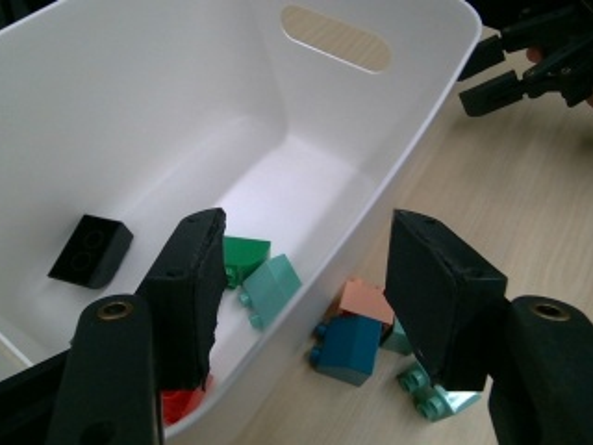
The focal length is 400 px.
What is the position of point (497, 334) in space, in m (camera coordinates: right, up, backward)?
(0.037, -0.020, -0.075)

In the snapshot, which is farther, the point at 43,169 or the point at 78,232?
the point at 78,232

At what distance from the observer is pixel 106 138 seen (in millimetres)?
254

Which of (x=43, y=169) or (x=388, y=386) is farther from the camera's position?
(x=388, y=386)

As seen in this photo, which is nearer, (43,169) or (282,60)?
(43,169)

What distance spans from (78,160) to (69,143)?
0.046 ft

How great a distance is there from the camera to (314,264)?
0.282m

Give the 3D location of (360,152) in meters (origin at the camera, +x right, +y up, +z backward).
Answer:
(0.050, 0.055, -0.320)

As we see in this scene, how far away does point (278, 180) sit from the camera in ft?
1.054

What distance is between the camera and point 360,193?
318mm

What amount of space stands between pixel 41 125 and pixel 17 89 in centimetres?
2.4

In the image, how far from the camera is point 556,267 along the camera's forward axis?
30.1 centimetres

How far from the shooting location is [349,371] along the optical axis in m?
0.226

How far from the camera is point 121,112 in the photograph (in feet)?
0.839

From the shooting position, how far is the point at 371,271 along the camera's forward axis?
288 mm

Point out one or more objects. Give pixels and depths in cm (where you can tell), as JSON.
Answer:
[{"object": "green brick", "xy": [245, 253], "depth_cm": 25.6}, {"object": "red brick", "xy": [184, 405]}, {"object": "mint brick", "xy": [438, 399]}, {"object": "black brick", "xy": [89, 251], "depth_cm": 25.1}, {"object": "blue brick", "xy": [351, 343], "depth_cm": 22.9}, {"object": "orange brick", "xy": [364, 299], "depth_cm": 24.4}]

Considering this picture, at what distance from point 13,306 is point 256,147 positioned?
0.682 ft

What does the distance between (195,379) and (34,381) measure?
2.8cm
